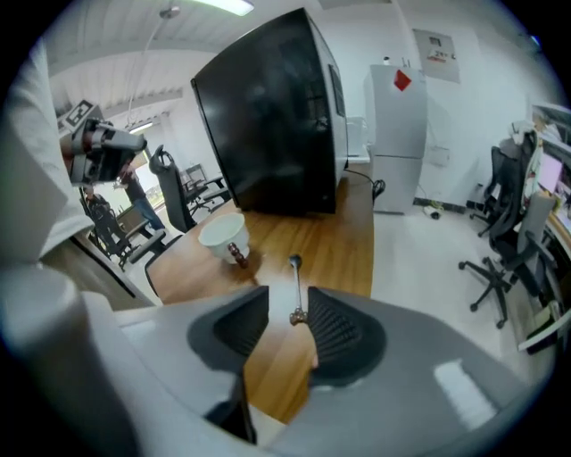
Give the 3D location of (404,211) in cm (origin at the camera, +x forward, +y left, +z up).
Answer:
(124.9, -134.6, 13.5)

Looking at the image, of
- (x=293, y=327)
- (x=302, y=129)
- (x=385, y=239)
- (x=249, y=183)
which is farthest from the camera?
(x=385, y=239)

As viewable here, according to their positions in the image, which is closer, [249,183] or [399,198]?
[249,183]

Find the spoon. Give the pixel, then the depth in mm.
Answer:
(295, 284), 223 mm

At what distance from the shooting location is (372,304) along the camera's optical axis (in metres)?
0.066

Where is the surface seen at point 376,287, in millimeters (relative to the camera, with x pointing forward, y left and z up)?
(804, -645, -468)

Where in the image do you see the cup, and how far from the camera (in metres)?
(223, 235), 0.306 metres

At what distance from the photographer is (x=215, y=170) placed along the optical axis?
9.834ft

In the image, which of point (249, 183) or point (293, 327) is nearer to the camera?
point (293, 327)

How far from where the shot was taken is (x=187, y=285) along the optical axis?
0.255 meters

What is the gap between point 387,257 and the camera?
3.156ft

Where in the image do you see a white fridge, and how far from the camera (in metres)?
(396, 134), 0.867 metres

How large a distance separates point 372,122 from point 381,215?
99.6cm

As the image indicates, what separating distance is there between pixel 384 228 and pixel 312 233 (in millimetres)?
1297

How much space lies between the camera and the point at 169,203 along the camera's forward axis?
802mm

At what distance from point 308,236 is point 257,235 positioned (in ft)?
0.453

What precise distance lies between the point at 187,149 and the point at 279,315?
4.471 metres

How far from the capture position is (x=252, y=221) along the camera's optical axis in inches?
16.42

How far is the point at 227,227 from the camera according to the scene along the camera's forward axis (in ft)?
0.998

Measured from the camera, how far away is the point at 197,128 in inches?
94.39
